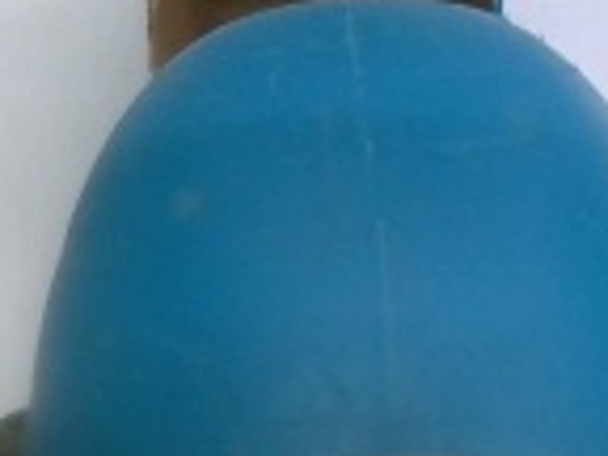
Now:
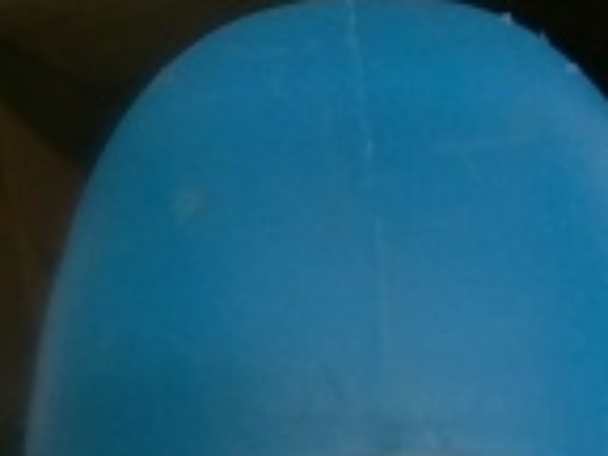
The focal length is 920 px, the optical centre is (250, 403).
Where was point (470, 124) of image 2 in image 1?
moved
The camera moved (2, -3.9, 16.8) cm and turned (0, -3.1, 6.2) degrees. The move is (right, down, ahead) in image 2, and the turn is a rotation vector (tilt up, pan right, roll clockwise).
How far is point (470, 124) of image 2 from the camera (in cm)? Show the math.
In image 1: it moved, so can't triangulate
Depth by eye ≈ 8.3 cm
